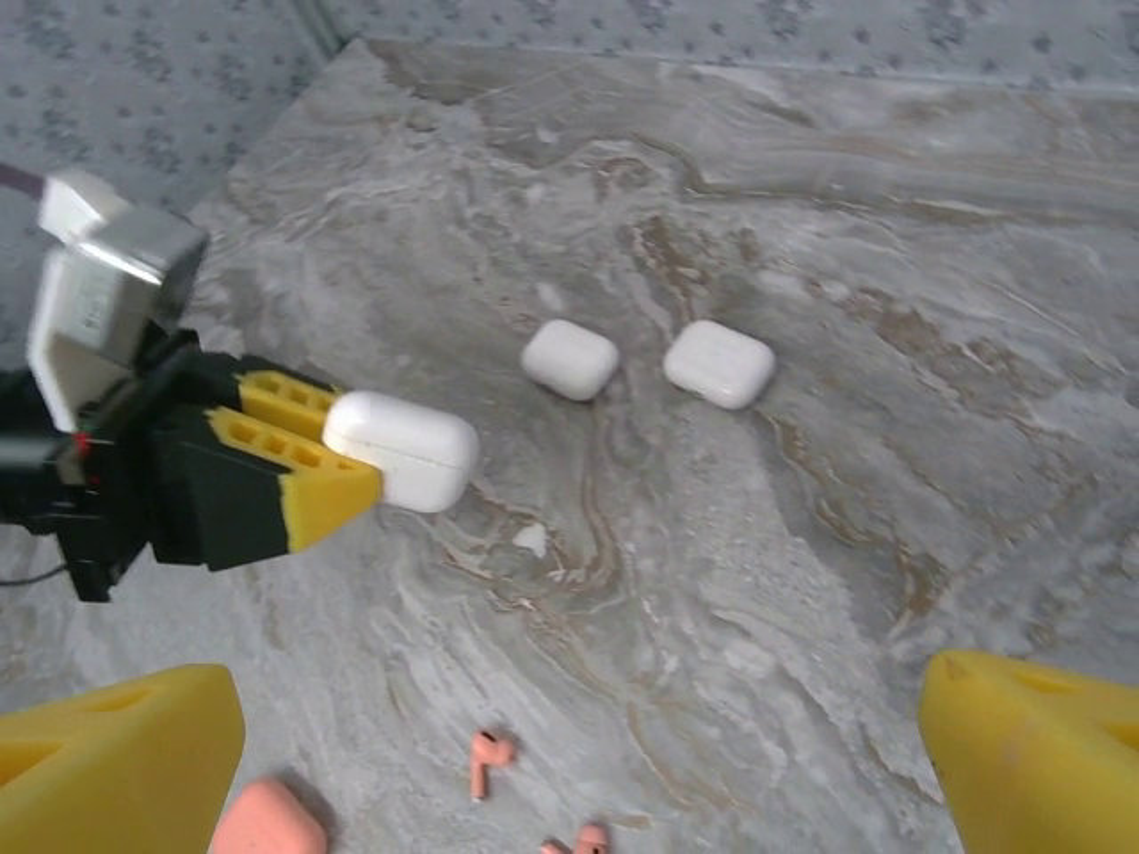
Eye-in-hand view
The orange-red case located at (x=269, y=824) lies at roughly 13 in from the camera.
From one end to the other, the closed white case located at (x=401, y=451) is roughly 2 in.
